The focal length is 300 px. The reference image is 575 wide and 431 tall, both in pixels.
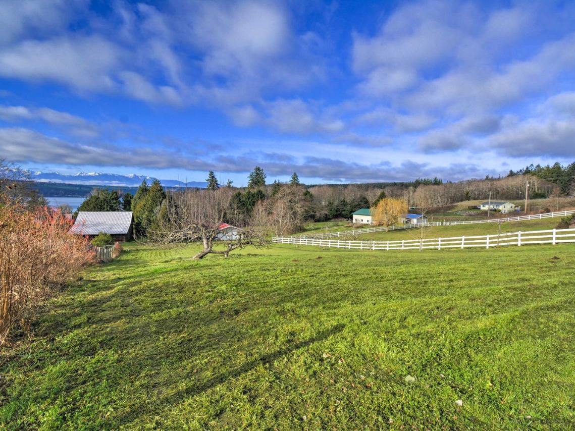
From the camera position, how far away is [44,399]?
3.04 meters

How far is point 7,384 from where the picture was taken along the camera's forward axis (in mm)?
3303

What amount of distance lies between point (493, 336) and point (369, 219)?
60.9 m

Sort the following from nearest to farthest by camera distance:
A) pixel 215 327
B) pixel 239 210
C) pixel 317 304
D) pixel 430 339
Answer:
pixel 430 339
pixel 215 327
pixel 317 304
pixel 239 210

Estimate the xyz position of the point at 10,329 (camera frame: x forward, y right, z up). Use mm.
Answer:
(4448, -4202, -1732)

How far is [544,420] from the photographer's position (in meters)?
2.68

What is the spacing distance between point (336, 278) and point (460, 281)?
3.04 m

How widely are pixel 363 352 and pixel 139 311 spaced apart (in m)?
4.42

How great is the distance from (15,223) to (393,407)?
627 centimetres

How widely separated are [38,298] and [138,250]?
27.2 m

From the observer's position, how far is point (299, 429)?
103 inches

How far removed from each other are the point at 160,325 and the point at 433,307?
486 cm

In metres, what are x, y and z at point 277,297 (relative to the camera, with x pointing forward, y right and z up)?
(6.62, -0.22, -1.83)

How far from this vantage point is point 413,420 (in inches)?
106

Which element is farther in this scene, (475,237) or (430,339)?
(475,237)

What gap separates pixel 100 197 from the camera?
184 ft

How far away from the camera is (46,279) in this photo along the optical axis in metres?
7.44

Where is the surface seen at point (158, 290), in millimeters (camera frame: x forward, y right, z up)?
(7550, -3293, -1921)

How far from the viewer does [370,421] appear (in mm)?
2689

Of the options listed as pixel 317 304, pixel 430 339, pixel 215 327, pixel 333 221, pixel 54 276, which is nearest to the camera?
pixel 430 339

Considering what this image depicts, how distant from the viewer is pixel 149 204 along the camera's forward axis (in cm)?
4661

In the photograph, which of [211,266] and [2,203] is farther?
[211,266]

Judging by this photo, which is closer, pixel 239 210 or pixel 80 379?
pixel 80 379
